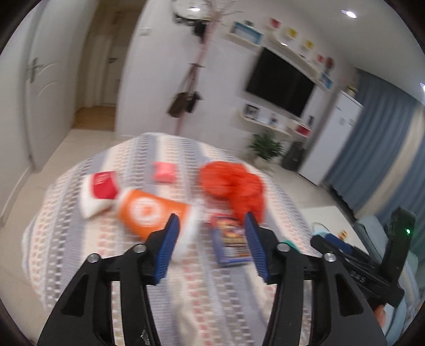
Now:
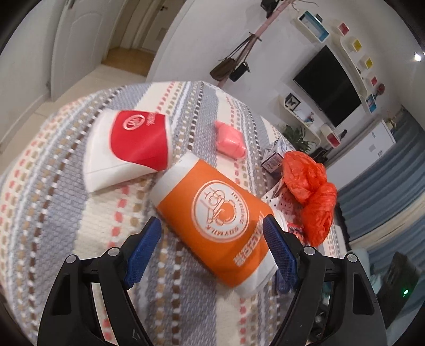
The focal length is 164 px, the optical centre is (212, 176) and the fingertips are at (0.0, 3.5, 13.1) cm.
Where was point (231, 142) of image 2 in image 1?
[162, 173]
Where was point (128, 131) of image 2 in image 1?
[98, 184]
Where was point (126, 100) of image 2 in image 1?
[96, 165]
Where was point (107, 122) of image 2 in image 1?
[88, 182]
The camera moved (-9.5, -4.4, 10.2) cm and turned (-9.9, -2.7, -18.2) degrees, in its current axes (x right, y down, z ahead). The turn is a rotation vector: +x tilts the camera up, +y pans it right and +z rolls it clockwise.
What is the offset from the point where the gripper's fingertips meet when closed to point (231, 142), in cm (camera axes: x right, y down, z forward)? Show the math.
Same point in image 1: (162, 173)
Lens distortion: small
With the camera's turn undone = (162, 173) rotated by (9.9, 2.7, 18.2) degrees = (177, 130)
Shift in x = 177 − 231 = -54 px
Pixels from centre = 177 − 212 = -35 px
Depth = (focal length × move right − pixels from centre × move ahead) ÷ shift = (164 × (-9.5) − (-35) × 10.2) ÷ (-54) = (-1558 − (-357)) ÷ (-54) = -1201 ÷ (-54) = 22.2 cm
Right of the camera = (x − centre x) × depth ÷ focal length = (231 − 212) × 22.2 ÷ 164 = 2.6 cm
Down from the camera = (y − centre y) × depth ÷ focal length = (142 − 176) × 22.2 ÷ 164 = -4.6 cm
From the fingertips = (right, down, depth) − fingertips = (2.6, -4.6, 22.2) − (0.0, 3.5, 13.1) = (2.6, -8.1, 9.1) cm
Between the fingers? no
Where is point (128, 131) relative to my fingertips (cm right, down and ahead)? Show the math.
Same point in image 1: (98, 184)
Lens distortion: too large to triangulate
Depth ≈ 12.7 cm
Right of the camera ≈ -7.4 cm
Down from the camera ≈ -3.9 cm
From the fingertips = (right, down, depth) − fingertips = (-7.4, -3.9, 12.7) − (0.0, 3.5, 13.1) = (-7.4, -7.4, -0.4) cm
Between the fingers? no
